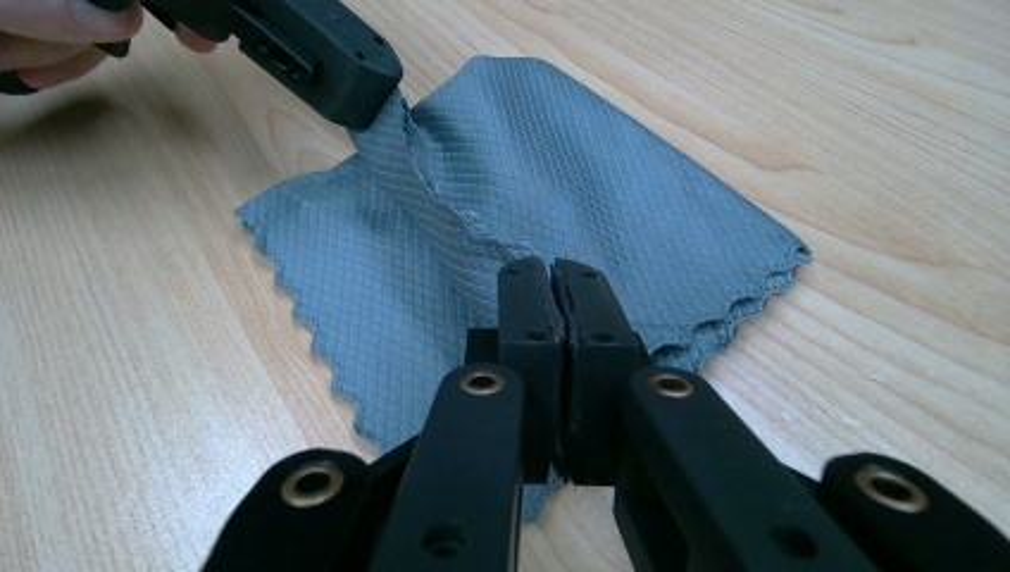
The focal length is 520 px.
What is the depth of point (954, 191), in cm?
16.5
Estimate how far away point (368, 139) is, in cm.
15.1
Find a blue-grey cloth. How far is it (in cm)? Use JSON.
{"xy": [496, 175], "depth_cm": 14.8}
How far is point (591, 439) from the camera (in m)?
0.076
